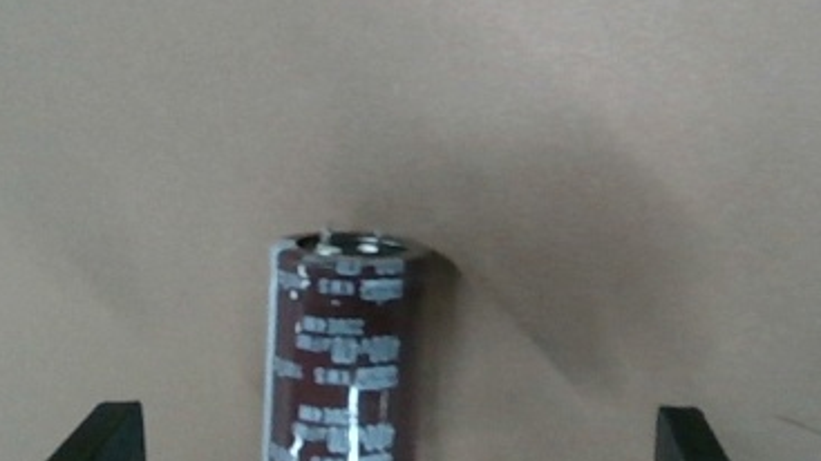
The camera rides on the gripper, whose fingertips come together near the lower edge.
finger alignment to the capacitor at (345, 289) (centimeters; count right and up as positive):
(-0.9, 3.4)
